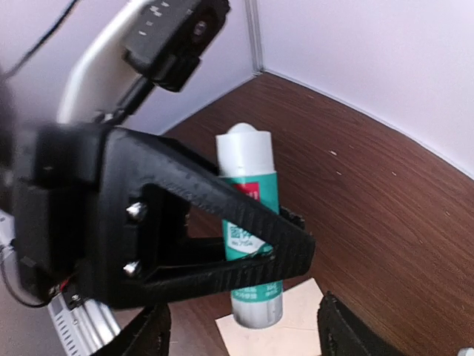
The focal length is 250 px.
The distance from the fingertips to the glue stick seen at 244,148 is 6.4 cm.
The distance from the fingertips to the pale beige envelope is 28.3 cm.
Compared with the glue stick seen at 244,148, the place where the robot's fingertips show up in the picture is lower.
